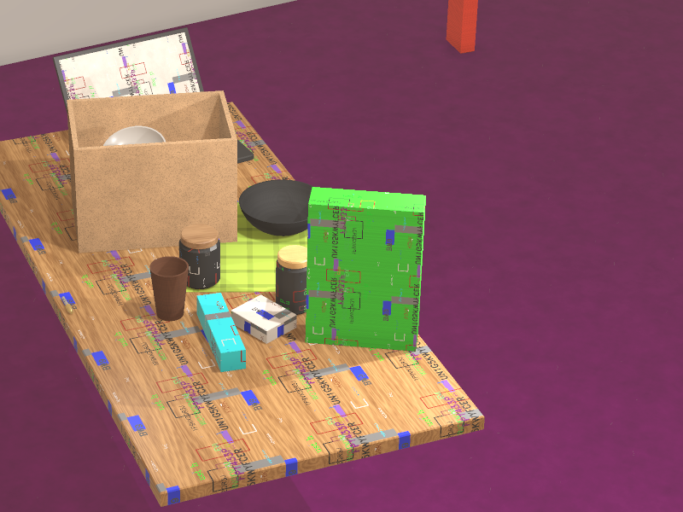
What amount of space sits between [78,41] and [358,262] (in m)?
2.99

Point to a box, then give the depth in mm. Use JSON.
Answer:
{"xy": [364, 268], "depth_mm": 3460}

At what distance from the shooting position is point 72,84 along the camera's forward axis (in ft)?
13.50

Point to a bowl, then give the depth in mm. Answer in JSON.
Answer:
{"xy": [277, 206], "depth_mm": 3926}

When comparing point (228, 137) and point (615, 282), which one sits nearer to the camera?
point (228, 137)

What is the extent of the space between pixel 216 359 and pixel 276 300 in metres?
0.20

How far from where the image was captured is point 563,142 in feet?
19.10

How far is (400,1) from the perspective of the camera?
6.62m

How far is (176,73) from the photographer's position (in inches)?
166.12

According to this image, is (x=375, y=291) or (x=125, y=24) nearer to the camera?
(x=375, y=291)

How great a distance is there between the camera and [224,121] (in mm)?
3827

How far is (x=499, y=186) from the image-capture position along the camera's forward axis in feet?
18.36

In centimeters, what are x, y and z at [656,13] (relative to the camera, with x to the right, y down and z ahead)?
(103.1, -79.4, 659.1)

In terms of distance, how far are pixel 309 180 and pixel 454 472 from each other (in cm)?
133.9

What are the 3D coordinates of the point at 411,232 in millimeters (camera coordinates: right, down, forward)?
(119, -40, 3413)

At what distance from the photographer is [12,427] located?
4.60 meters

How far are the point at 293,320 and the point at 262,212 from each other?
394 mm

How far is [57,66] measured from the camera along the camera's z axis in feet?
13.47

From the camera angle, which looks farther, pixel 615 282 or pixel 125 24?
pixel 125 24
